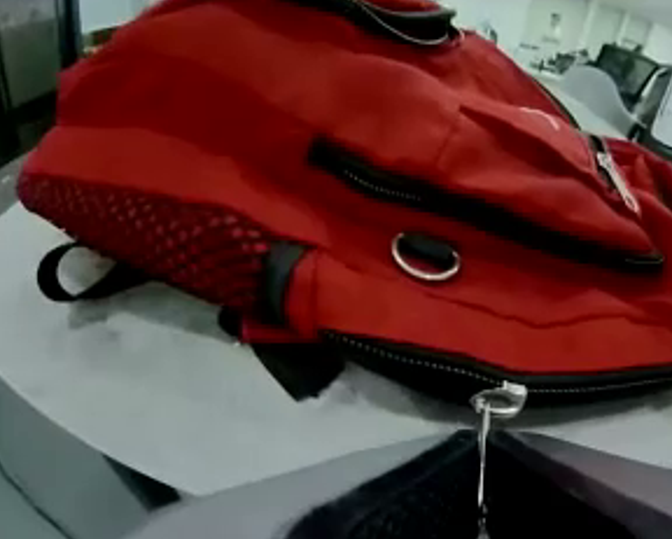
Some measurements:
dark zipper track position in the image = 628,376
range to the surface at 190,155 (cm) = 14.4
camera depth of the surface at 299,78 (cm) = 13.1
